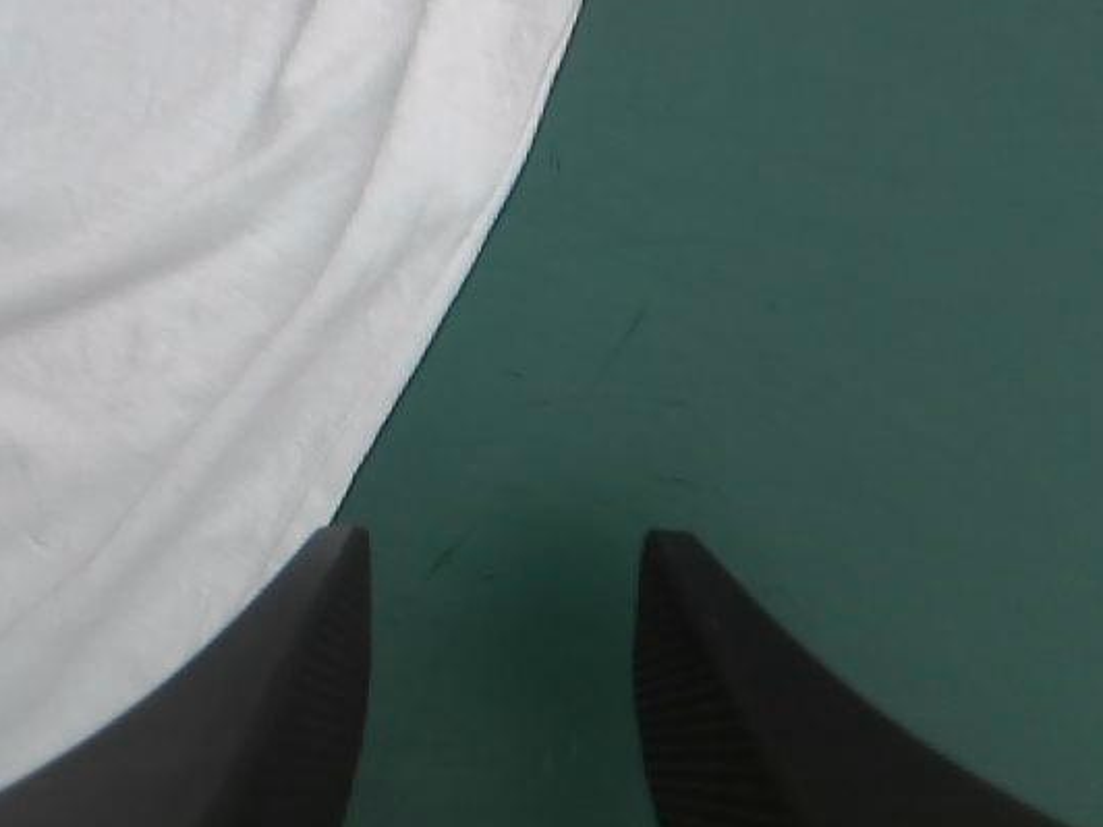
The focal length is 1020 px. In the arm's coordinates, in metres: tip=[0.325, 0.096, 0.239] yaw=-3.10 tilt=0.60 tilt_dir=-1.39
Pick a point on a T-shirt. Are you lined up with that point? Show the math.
T-shirt: at (142, 297)
Going straight down, the gripper lands at: (542, 589)
Error right in the image ≈ -0.116 m
Error up in the image ≈ 0.079 m
Image right, in the arm's axes = (cos(yaw), sin(yaw)) = (cos(-3.10), sin(-3.10)) = (-0.999, -0.042)
Image up, in the arm's axes = (-sin(yaw), cos(yaw)) = (0.042, -0.999)
Move = error right · image right + error up · image up = -0.116 · (-0.999, -0.042) + 0.079 · (0.042, -0.999) = (0.119, -0.074) m
Goal = tip + move = (0.325, 0.096) + (0.119, -0.074) = (0.444, 0.022) m
Length of the move = √(0.119² + (-0.074)²) = 0.140 m
Lined up (within 0.02 m)? 0.140 ≥ 0.02, so no
